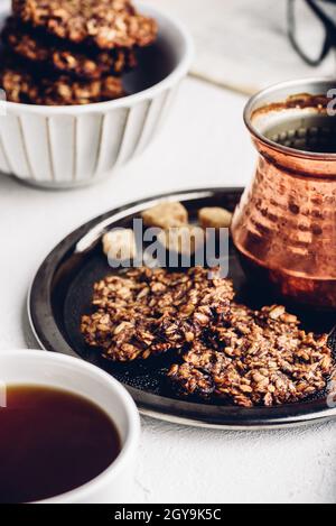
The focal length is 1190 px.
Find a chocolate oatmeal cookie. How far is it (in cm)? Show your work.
Position in the image: (154, 311)
Endpoints: (81, 330), (232, 291)
Apparent span = √((232 − 81)² + (330 − 291)²) = 156 px
True span ≈ 7.0 cm
Depth = focal length × true span ÷ apparent span = 1190 × 7.0 ÷ 156 = 53.4 cm
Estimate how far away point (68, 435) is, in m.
0.454
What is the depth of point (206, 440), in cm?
49.7
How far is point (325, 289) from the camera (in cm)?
53.3
